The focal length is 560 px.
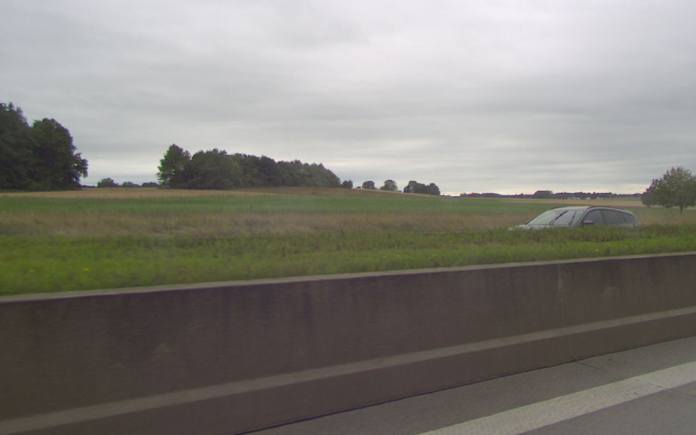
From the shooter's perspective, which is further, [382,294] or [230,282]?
[382,294]

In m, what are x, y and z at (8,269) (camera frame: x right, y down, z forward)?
(-2.38, 0.35, 3.81)

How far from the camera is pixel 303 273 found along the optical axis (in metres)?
4.27

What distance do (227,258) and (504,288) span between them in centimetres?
249

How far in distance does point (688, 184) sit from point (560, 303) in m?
75.9

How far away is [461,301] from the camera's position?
4858 millimetres

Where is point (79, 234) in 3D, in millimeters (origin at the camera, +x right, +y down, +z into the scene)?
(-2786, 167, 5660)

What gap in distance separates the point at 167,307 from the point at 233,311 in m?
0.45

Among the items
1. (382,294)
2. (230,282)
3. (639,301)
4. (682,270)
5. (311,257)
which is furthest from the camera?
(682,270)

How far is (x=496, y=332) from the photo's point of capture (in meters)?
5.03

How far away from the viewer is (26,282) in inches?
129

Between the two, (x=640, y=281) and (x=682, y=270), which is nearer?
(x=640, y=281)

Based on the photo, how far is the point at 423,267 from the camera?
494 cm

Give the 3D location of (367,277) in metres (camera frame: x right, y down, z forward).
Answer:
(0.14, 0.45, 4.40)

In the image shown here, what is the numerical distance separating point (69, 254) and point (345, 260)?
7.92 ft

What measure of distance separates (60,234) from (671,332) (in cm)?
674

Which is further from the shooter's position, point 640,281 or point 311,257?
point 640,281

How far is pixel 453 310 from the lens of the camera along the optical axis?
4.73 meters

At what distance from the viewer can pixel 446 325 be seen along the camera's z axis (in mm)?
4703

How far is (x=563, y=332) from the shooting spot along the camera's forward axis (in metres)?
5.44

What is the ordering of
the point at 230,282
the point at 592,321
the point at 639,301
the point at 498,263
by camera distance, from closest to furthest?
the point at 230,282 < the point at 498,263 < the point at 592,321 < the point at 639,301

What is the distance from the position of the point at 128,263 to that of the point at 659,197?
7969 cm

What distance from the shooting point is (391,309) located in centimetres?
439
